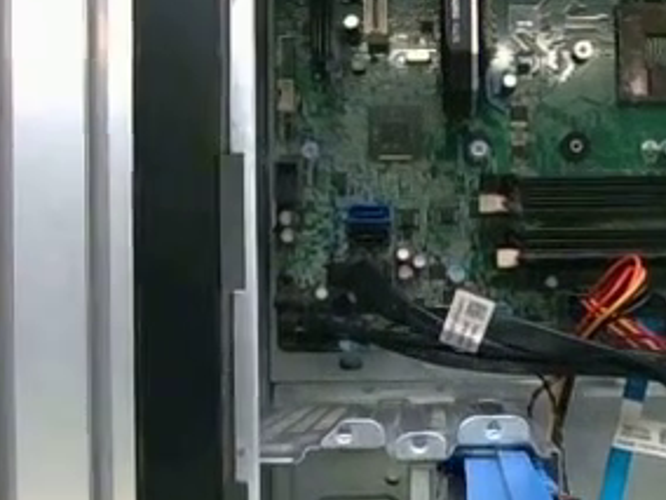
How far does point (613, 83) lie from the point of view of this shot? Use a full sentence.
From the viewpoint of this photo, point (613, 83) is 368mm away.

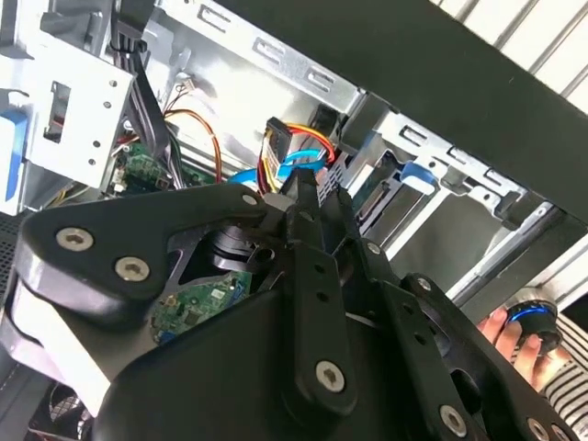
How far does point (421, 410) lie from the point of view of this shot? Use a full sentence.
From the viewpoint of this photo, point (421, 410) is 65mm away.

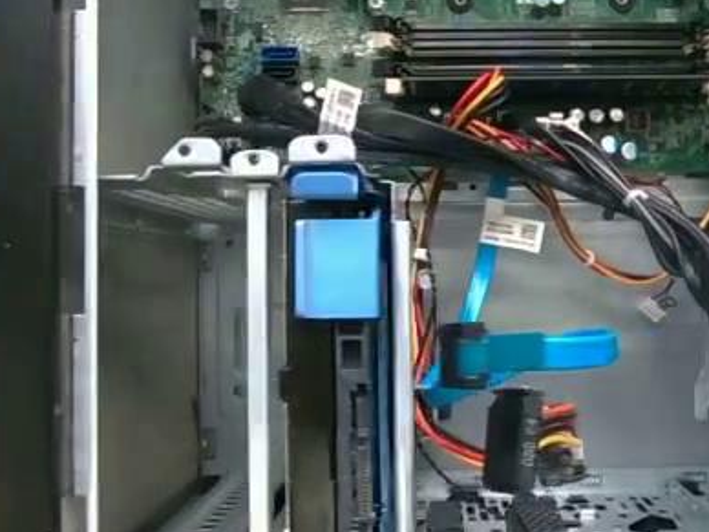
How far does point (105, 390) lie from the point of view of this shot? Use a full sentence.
From the viewpoint of this photo, point (105, 390) is 249mm away.

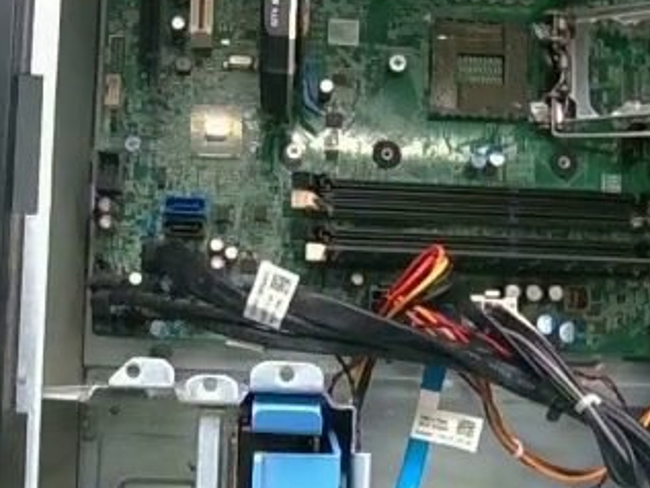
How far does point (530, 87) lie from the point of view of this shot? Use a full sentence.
From the viewpoint of this photo, point (530, 87) is 361mm away.

